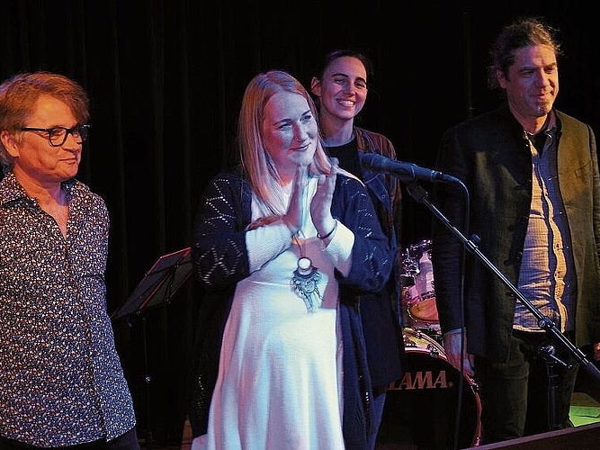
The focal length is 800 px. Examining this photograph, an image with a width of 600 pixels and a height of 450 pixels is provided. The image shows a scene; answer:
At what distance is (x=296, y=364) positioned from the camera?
198 centimetres

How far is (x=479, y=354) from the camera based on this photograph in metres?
2.43

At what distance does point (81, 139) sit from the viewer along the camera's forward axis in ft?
6.73

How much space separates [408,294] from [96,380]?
189 centimetres

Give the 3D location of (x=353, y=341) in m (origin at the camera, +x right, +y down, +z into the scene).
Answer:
(0.14, 0.30, 2.06)

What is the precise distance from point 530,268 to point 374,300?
1.65 ft

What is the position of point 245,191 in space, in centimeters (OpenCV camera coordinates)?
(-14, -9, 204)

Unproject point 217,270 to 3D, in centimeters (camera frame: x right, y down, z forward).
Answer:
(-20, 11, 194)

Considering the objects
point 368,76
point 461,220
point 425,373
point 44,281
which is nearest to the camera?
point 44,281

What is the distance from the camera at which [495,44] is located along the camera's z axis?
2.65m

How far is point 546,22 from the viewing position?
486cm

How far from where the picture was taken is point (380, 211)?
250cm

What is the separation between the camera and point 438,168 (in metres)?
2.53

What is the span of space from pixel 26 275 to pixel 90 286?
17cm

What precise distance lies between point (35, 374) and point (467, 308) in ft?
4.19

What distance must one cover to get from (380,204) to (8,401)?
3.99 feet

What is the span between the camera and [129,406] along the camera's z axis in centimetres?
212

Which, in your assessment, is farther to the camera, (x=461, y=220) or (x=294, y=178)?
(x=461, y=220)

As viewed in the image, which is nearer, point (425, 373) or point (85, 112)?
point (85, 112)

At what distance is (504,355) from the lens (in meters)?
2.39

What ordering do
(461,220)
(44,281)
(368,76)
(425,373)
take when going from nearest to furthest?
(44,281)
(461,220)
(425,373)
(368,76)

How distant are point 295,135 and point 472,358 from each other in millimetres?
980
